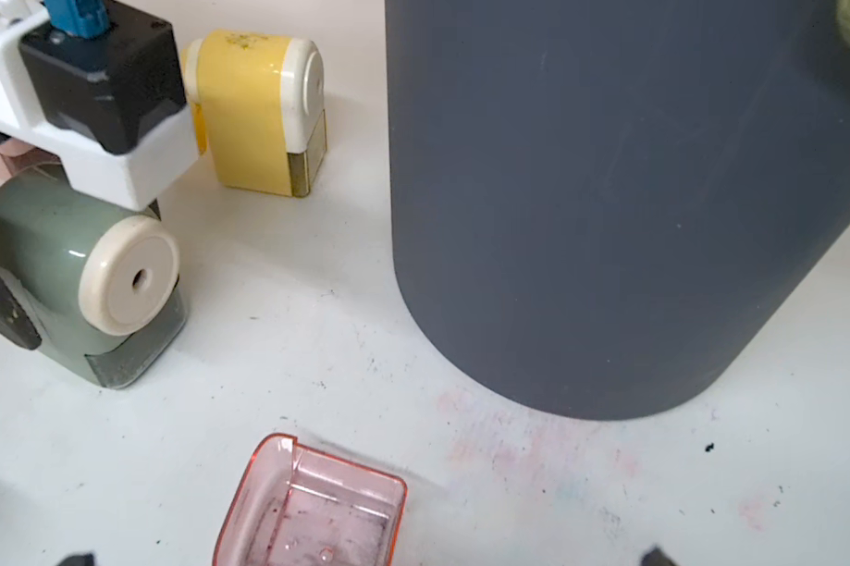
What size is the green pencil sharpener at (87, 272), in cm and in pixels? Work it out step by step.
Physical span ~ 9.8 cm
Edges: (5, 184), (162, 353)
Span in the image = sqrt((162 - 5)**2 + (353 - 184)**2) = 231 px
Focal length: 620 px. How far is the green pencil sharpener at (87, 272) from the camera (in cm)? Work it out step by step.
Depth = focal length * physical span / span in the image = 620 * 9.8 / 231 = 26.3 cm
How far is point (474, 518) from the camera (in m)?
0.26
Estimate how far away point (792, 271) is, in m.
0.22
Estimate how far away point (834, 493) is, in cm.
26.9
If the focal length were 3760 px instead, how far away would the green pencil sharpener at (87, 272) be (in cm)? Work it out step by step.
Depth = focal length * physical span / span in the image = 3760 * 9.8 / 231 = 159.5 cm
